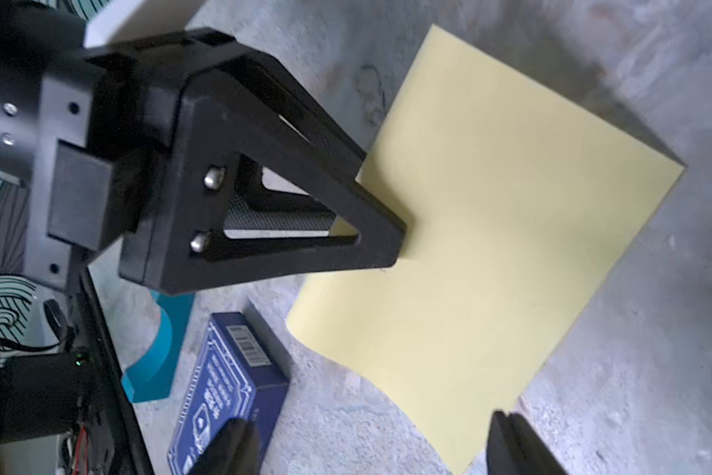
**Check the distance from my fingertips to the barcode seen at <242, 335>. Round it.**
~18 centimetres

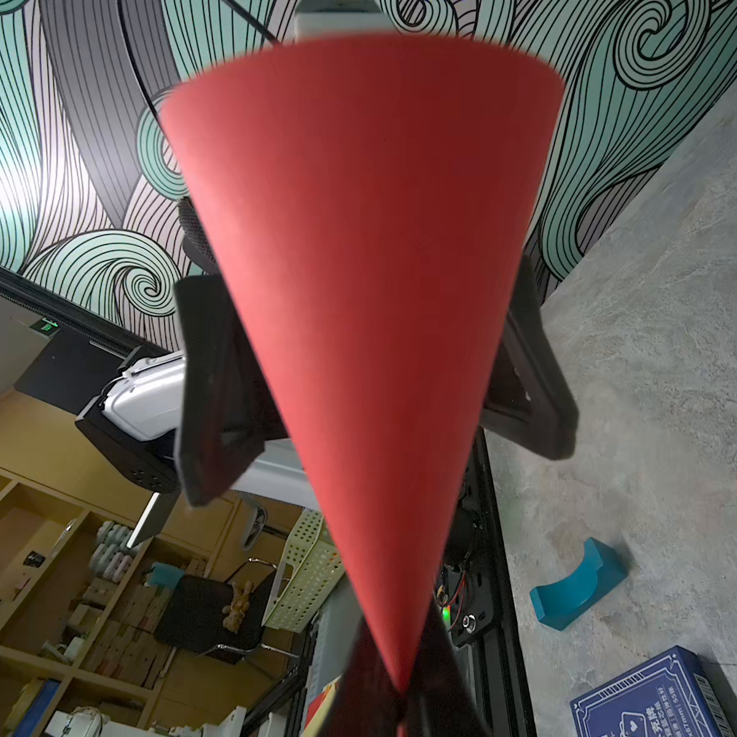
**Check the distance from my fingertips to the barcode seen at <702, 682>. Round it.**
~26 centimetres

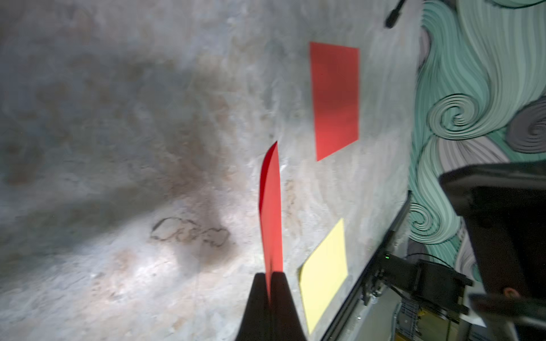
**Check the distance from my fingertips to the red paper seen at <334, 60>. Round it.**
~24 centimetres

